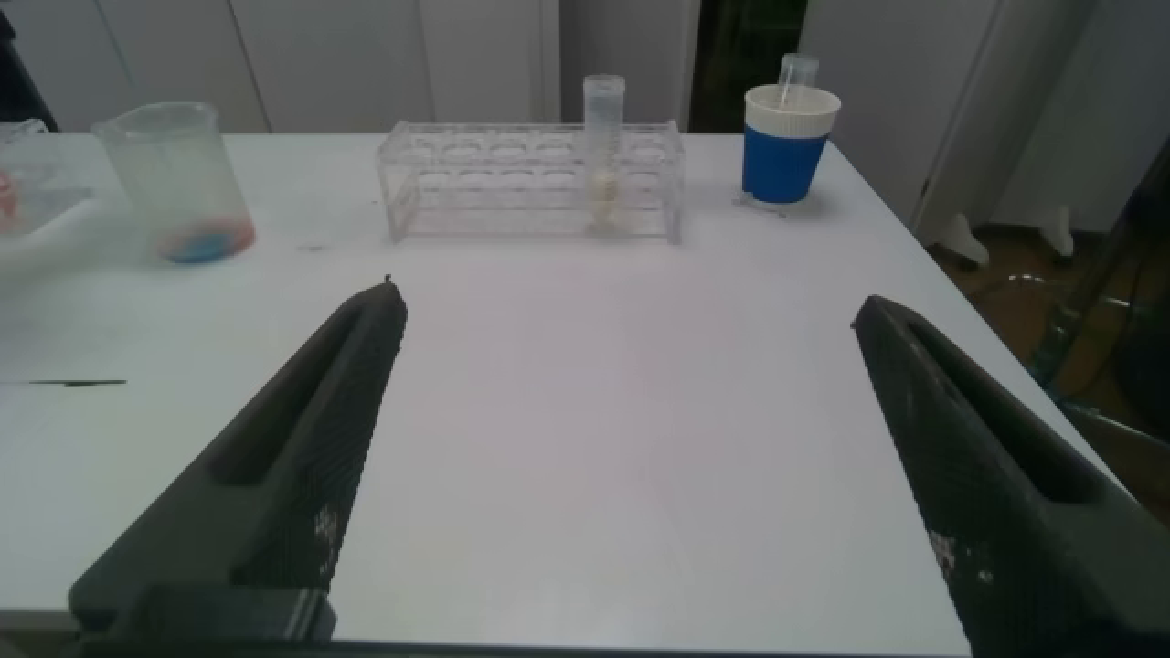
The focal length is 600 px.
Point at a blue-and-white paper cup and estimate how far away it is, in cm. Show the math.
Location: (787, 134)
Opposite edges: (786, 201), (793, 104)
Size in the image = sqrt((793 - 786)**2 + (201 - 104)**2) = 97 px
Physical size ~ 8.3 cm
Distance from the camera = focal length * physical size / size in the image = 600 * 8.3 / 97 = 51.3 cm
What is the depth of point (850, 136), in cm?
154.7
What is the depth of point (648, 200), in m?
0.49
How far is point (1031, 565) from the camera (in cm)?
7.0
